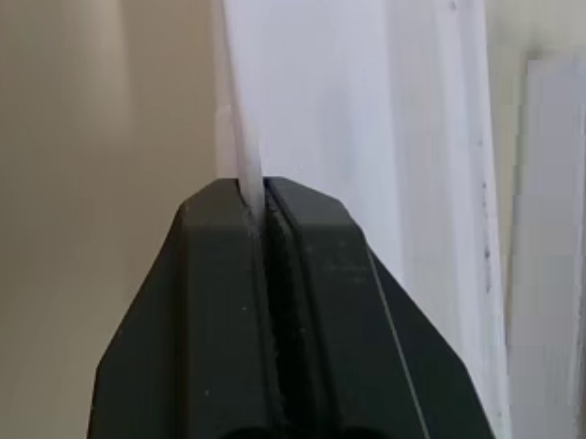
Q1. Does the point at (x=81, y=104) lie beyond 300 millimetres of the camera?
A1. No

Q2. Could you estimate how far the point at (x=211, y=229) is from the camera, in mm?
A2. 76

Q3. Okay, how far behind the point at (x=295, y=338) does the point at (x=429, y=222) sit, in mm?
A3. 99

